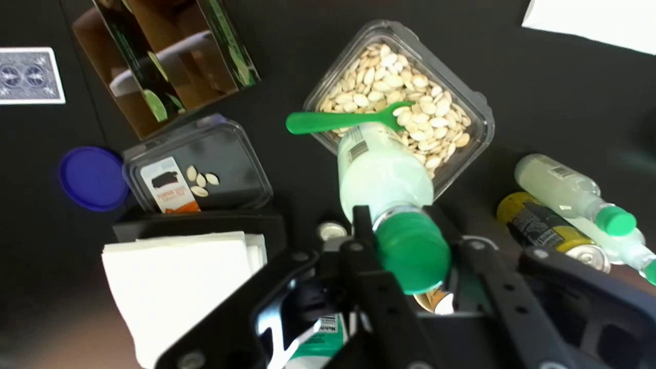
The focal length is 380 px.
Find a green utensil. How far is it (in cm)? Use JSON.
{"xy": [332, 122], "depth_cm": 40.0}
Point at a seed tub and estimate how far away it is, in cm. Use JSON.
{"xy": [448, 72], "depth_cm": 39.2}
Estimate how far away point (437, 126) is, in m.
0.42
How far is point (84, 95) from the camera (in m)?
0.47
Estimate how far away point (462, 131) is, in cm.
42.3
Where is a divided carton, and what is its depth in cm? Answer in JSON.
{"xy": [230, 46], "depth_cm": 38.2}
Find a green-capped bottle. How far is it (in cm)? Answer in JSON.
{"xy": [385, 174], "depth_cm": 18.7}
